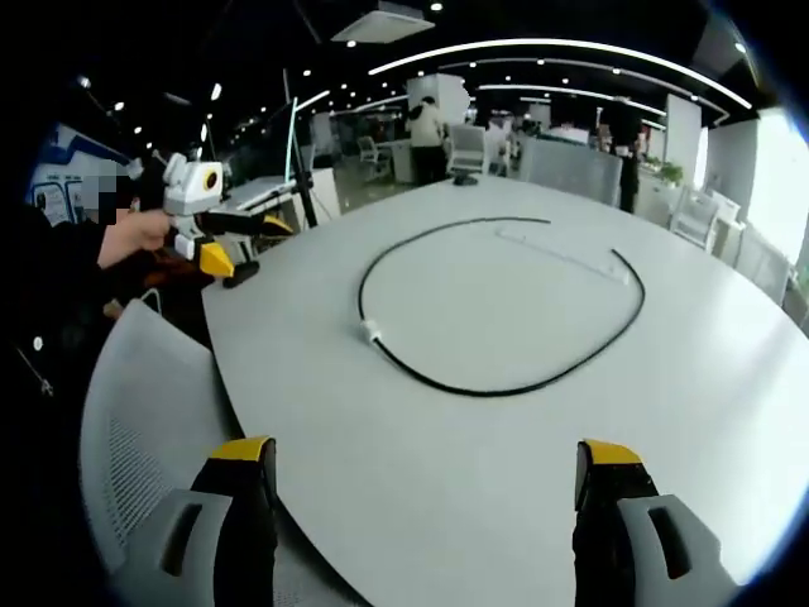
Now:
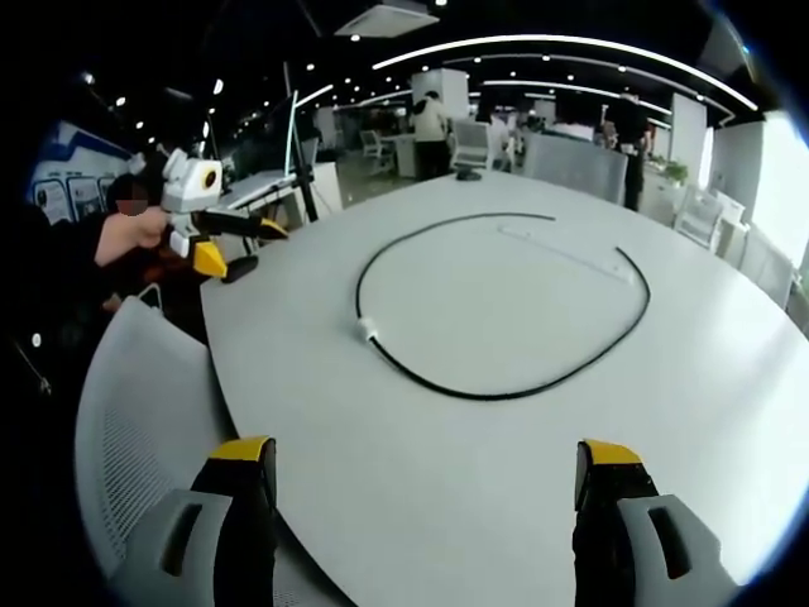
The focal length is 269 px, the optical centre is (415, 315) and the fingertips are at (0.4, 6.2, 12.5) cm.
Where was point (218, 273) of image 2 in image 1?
[224, 274]
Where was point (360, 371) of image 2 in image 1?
[363, 371]
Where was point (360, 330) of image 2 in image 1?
[363, 331]
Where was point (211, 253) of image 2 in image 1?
[217, 254]
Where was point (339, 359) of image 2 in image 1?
[341, 360]
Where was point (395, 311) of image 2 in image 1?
[396, 313]
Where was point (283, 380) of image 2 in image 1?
[287, 380]
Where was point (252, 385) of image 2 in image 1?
[256, 385]
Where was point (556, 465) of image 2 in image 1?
[556, 459]
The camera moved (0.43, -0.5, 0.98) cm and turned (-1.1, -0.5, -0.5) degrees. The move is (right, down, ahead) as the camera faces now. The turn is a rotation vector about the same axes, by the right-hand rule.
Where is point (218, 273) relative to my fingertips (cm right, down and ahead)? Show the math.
In image 1: (224, 274)
Lens distortion: too large to triangulate
Estimated depth ≈ 22.5 cm
Right of the camera ≈ -20.9 cm
Down from the camera ≈ -4.4 cm
Offset = (right, down, depth) - fingertips = (-20.9, -4.4, 22.5) - (0.4, 6.2, 12.5) = (-21.3, -10.6, 10.0) cm
Is that point where the fingertips would close? no
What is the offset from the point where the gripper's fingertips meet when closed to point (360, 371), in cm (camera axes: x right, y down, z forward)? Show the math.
In image 1: (363, 371)
Lens distortion: small
Without the rotation = (363, 371) rotated by (1.1, 0.5, 0.5) degrees = (365, 365)
Disparity in y = 365 - 371 = -6 px, too small to triangulate
Estimated depth ≈ 29.1 cm
Right of the camera ≈ -6.1 cm
Down from the camera ≈ 6.2 cm
Offset = (right, down, depth) - fingertips = (-6.1, 6.2, 29.1) - (0.4, 6.2, 12.5) = (-6.5, 0.0, 16.6) cm
Is that point where the fingertips would close? no
